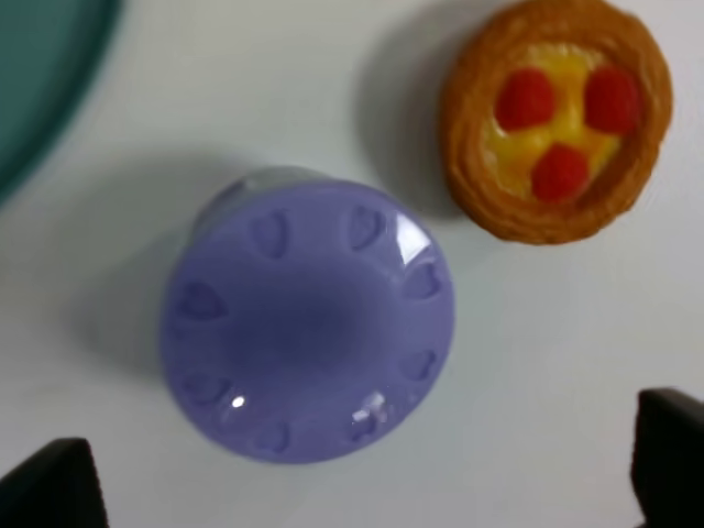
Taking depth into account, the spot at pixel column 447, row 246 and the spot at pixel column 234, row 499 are 116 millimetres apart.
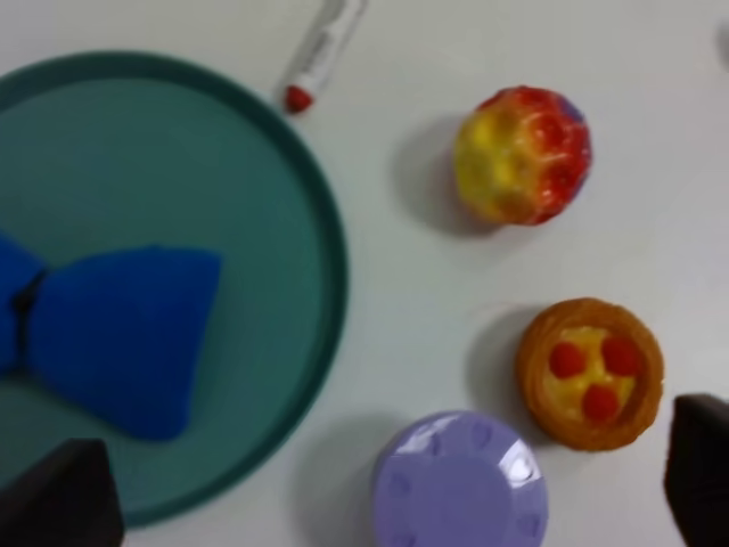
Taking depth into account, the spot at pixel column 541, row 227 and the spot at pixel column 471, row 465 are 143 millimetres apart.
